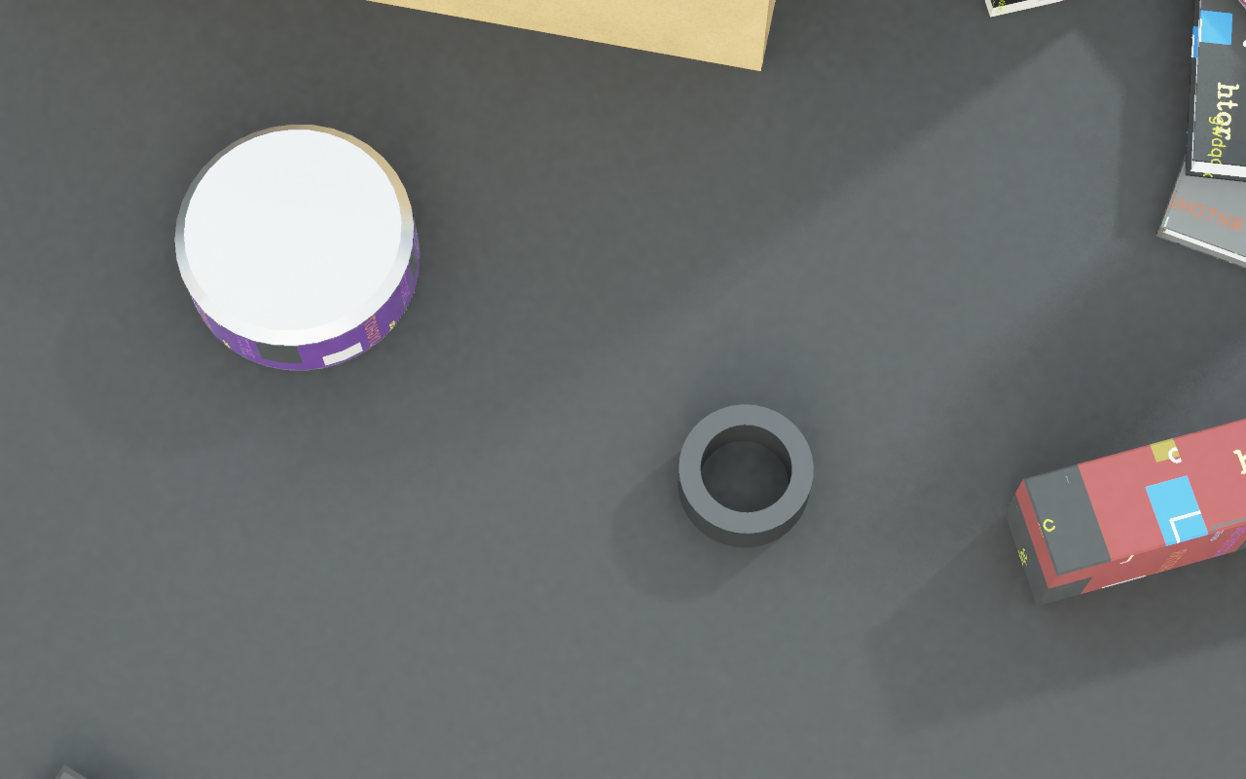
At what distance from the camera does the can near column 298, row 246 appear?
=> Approximately 33.5 in.
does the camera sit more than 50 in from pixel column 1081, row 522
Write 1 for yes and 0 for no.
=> 0
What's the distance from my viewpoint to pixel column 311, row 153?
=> Maybe 33.9 in.
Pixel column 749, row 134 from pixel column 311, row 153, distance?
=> About 6.5 in apart.
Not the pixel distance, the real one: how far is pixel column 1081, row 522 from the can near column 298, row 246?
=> Just about 11.3 in.
